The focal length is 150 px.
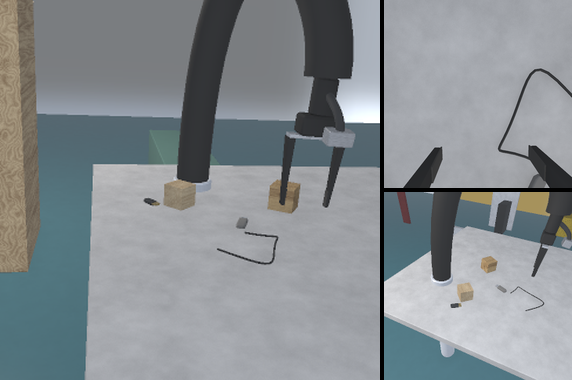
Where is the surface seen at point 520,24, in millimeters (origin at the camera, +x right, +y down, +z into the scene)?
(55, -89, 194)

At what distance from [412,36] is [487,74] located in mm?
106

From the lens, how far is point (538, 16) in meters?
0.194

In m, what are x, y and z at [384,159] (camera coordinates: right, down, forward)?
(-0.128, 0.089, 0.203)

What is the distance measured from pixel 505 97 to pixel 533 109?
0.043 meters

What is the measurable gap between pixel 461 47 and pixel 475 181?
0.188 m

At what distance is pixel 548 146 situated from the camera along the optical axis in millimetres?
217

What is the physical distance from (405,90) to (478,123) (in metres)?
0.107

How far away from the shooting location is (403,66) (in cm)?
19.0

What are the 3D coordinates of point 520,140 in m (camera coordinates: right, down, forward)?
(0.060, 0.065, 0.213)

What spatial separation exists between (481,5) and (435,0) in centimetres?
5.8

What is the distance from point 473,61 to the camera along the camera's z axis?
7.70 inches

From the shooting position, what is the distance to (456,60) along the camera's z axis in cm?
19.4

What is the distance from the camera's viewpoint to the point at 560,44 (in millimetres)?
200

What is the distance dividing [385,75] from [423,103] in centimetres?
5.9

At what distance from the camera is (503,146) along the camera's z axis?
21.2 centimetres

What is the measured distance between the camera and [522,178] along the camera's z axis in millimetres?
220

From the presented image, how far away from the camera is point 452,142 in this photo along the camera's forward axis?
0.678ft
